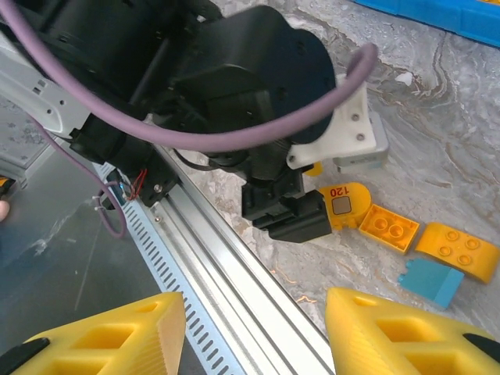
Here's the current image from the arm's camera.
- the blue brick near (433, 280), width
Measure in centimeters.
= 3.1
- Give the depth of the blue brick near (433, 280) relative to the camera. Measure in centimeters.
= 25.3
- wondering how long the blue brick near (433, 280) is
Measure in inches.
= 2.0
